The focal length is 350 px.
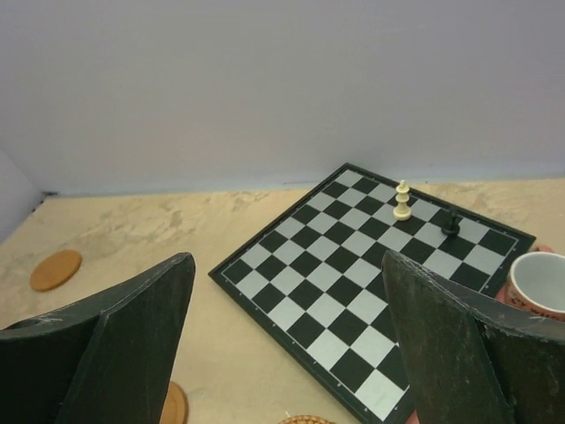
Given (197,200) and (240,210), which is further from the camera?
(197,200)

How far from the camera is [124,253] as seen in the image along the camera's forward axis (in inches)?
24.30

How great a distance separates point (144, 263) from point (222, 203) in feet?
0.576

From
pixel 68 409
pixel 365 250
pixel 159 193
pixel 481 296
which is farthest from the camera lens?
pixel 159 193

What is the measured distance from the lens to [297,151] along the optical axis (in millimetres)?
635

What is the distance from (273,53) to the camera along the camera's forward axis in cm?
51.9

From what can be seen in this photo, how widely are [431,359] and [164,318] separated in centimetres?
8.4

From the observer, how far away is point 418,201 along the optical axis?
0.525 meters

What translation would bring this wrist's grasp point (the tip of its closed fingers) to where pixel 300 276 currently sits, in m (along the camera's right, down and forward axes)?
(0.016, 0.063, 0.324)

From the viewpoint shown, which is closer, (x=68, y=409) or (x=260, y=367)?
(x=68, y=409)

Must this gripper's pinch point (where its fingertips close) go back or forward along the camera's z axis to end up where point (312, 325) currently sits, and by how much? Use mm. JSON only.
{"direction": "forward", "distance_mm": 268}

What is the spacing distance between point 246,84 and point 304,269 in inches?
12.31

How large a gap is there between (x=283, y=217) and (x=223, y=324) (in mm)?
191

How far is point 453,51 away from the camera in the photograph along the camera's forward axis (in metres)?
0.468

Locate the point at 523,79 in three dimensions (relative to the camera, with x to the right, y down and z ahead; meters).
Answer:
(0.324, -0.190, 0.475)

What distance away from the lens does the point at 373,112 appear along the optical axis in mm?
553

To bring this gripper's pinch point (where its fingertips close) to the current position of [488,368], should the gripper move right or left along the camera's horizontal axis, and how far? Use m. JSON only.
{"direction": "right", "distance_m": 0.042}

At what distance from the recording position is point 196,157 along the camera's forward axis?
27.18 inches

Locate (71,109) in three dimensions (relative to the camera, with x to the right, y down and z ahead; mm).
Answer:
(-423, -210, 668)

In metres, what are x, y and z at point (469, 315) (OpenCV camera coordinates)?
(0.041, 0.023, 0.079)

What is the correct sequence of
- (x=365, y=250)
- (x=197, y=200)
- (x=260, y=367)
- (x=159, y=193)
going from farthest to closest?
(x=159, y=193), (x=197, y=200), (x=365, y=250), (x=260, y=367)

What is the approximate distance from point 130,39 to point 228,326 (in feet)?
1.541

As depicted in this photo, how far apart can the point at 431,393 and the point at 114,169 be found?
2.634ft

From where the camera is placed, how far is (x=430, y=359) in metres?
0.099

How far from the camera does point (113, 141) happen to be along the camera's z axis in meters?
0.706

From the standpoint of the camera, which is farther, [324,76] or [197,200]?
[197,200]

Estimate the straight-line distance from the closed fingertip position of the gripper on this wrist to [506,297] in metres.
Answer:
0.304
